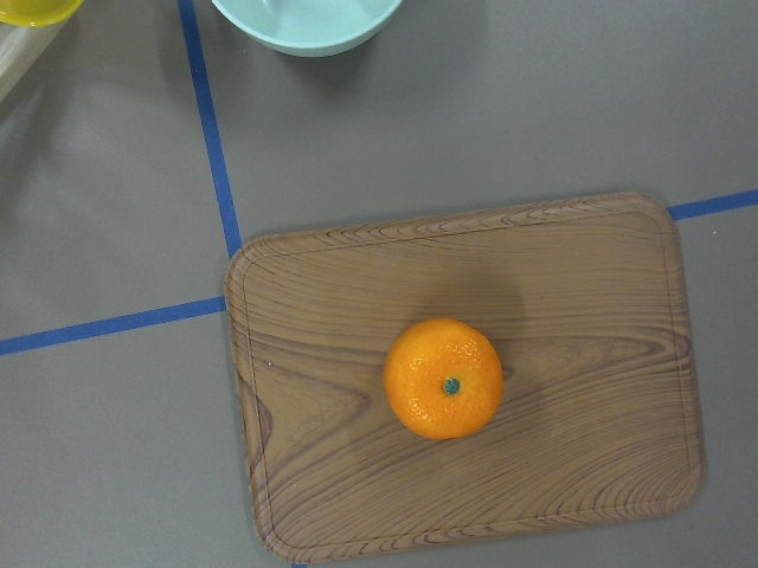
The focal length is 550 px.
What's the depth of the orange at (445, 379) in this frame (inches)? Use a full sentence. The orange at (445, 379) lies at roughly 12.0 inches from the camera.
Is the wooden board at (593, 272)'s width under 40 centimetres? yes
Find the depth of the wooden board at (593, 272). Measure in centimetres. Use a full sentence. The wooden board at (593, 272) is at a depth of 36.1 centimetres.
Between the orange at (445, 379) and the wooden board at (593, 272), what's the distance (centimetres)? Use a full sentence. The Euclidean distance from the orange at (445, 379) to the wooden board at (593, 272) measures 13.2 centimetres.
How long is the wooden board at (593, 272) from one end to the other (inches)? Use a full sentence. At its longest, the wooden board at (593, 272) measures roughly 11.7 inches.
